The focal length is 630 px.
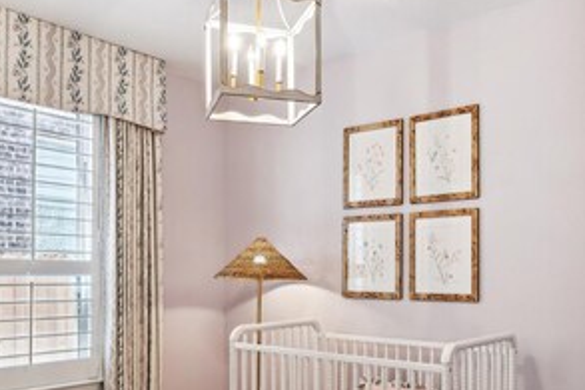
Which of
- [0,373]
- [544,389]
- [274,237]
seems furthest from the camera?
[274,237]

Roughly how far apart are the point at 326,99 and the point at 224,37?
220 centimetres

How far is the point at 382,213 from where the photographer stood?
3551 mm

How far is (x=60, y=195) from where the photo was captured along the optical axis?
11.9 ft

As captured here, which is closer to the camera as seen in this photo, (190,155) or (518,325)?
(518,325)

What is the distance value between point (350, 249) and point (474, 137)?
0.99m

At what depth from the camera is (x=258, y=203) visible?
429cm

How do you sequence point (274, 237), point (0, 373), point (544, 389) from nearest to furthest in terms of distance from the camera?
point (544, 389) → point (0, 373) → point (274, 237)

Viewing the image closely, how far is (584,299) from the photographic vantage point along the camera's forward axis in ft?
8.85

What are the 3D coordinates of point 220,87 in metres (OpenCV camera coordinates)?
(-0.19, -0.30, 1.82)

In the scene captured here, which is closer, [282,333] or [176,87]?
[282,333]

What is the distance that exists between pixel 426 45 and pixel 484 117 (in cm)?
57

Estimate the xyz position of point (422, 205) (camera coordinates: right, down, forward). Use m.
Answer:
(0.71, 0.06, 3.36)

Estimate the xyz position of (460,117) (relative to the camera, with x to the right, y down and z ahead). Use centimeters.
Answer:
(87, -40, 323)

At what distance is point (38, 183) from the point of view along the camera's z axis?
355 cm

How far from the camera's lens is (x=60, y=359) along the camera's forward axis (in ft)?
11.6

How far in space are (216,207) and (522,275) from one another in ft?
7.43

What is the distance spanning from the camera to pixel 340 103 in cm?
386

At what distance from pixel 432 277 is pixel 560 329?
0.73 metres

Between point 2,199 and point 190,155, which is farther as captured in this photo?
point 190,155

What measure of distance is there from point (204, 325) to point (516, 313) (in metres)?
2.20

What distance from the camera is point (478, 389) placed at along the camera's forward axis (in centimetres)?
270

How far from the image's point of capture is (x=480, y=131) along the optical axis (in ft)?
10.4
